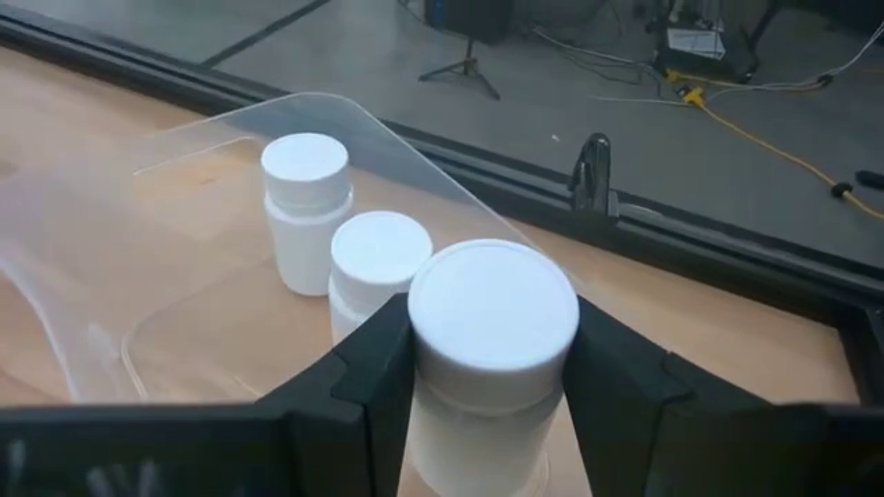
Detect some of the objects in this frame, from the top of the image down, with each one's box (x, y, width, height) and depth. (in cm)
black tripod stand: [419, 37, 82, 64], 240.5 cm
clear plastic tray: [0, 94, 530, 309], 22.8 cm

